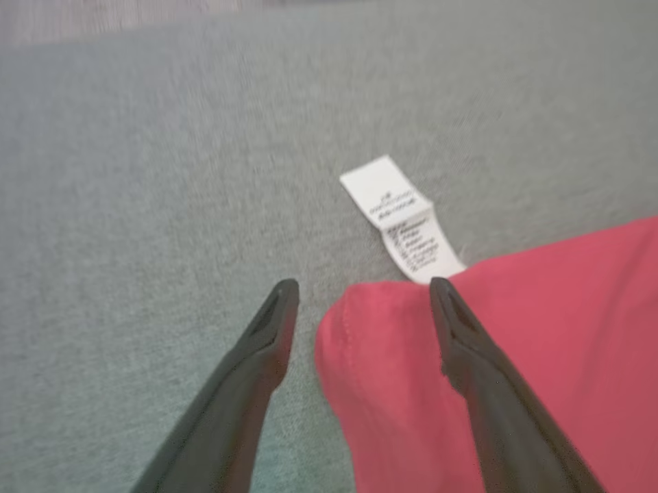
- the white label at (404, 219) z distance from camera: 147 mm
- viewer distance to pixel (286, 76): 178 mm
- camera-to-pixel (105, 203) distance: 151 mm
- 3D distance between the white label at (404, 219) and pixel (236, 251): 73 mm
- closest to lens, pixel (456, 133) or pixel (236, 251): Pixel (236, 251)
